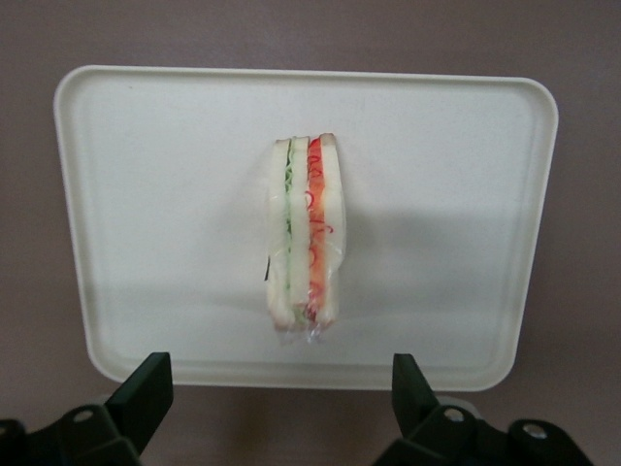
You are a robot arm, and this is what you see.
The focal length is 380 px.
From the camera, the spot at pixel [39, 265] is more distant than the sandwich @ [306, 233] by 83 mm.
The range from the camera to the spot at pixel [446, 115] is 289 mm.
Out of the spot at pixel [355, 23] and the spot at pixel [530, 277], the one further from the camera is the spot at pixel [530, 277].
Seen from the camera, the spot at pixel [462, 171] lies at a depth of 300 mm.
